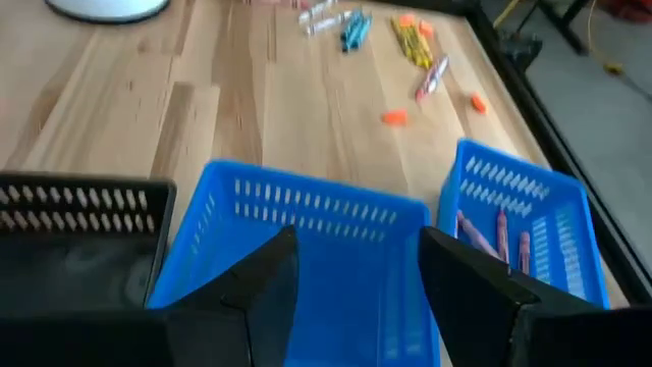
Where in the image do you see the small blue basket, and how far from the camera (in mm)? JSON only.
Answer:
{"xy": [530, 220], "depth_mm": 305}

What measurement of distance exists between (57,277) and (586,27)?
3645mm

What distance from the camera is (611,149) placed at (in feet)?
6.094

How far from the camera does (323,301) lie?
0.235 m

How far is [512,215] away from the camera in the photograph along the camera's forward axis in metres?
0.310

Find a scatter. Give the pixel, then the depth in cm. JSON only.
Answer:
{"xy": [415, 45], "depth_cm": 44.4}

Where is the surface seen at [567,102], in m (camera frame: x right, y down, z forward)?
(1.466, -0.501, 2.037)

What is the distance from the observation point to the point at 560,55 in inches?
92.82

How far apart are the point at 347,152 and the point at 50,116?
0.255 m

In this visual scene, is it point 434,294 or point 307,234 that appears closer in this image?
point 434,294

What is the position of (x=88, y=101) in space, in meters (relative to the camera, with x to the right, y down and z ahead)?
(-0.216, -0.072, 0.289)

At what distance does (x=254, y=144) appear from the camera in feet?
0.987

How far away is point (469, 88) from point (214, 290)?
17.08 inches

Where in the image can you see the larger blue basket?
[305,245]

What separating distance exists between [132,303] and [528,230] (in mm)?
324

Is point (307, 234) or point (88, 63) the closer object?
point (307, 234)

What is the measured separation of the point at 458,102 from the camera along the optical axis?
0.401 meters

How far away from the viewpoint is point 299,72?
37.0cm

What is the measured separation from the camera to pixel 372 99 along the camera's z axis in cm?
37.0

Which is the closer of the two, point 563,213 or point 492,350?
point 492,350
